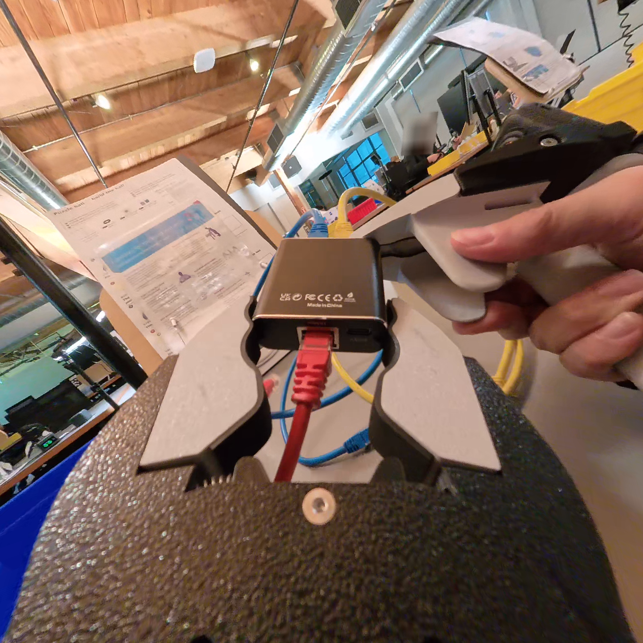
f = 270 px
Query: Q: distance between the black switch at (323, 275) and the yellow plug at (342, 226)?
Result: 2.4 inches
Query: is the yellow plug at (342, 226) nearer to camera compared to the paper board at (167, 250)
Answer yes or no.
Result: yes
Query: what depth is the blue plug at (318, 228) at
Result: 6.6 inches
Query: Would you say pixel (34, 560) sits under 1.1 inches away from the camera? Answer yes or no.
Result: no
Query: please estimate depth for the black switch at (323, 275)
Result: 4.6 inches
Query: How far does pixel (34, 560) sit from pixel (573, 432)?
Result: 8.7 inches
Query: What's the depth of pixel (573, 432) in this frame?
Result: 6.0 inches
